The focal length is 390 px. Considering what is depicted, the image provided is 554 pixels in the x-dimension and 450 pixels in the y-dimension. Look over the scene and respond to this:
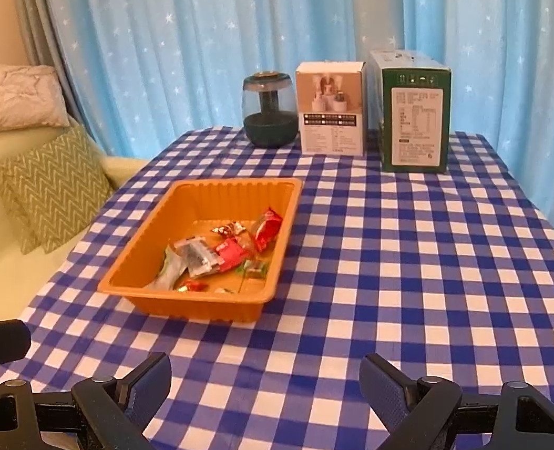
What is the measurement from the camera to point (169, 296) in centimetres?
41.1

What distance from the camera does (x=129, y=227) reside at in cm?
66.3

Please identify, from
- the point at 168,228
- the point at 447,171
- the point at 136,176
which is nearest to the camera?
the point at 168,228

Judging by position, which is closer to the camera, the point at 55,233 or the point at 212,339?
the point at 212,339

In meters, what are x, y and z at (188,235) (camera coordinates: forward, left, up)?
(0.621, 0.141, -0.016)

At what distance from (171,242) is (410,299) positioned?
1.159ft

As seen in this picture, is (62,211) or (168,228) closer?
(168,228)

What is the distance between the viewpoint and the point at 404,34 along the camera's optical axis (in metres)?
0.844

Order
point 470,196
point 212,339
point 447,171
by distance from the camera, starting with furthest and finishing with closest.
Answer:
point 447,171, point 470,196, point 212,339

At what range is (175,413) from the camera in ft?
1.156

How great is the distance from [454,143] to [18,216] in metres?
1.427

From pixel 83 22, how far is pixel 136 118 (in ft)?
1.594

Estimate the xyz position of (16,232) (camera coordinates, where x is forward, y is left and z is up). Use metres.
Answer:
(1.262, 0.987, -0.003)

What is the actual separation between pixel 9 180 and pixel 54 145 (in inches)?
8.60

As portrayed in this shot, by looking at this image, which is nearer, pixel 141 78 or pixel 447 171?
pixel 447 171

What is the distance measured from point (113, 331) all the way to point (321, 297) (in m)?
0.267

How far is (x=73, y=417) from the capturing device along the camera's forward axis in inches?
2.92

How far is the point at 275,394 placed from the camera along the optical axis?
36.5 centimetres

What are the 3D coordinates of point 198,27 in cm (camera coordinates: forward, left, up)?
(112.3, 23.9, 63.1)

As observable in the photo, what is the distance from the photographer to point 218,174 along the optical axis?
0.793 meters

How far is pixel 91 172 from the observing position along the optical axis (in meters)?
1.393

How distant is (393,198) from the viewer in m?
0.651

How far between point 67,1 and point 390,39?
1251 millimetres
